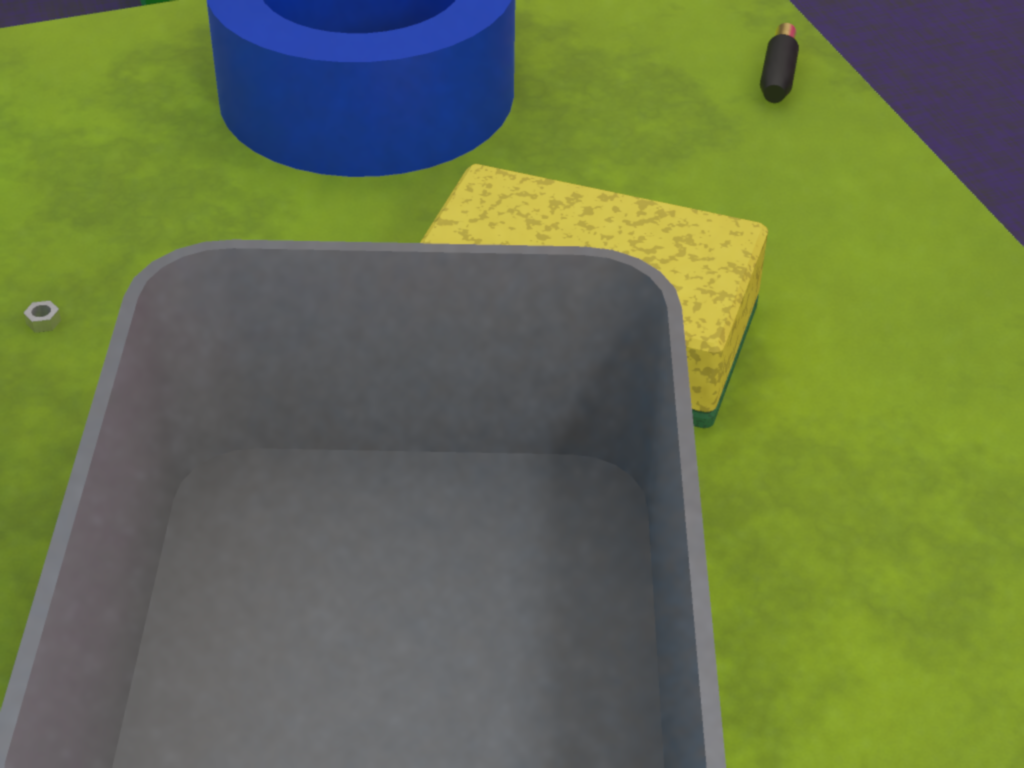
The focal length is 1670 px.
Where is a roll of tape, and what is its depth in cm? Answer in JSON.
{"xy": [363, 80], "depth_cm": 58.2}
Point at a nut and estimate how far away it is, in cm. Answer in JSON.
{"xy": [42, 316], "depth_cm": 54.8}
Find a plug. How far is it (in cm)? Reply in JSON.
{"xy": [780, 64], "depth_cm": 64.7}
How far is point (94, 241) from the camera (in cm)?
57.8
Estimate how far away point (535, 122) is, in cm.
63.7
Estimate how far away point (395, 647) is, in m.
0.444
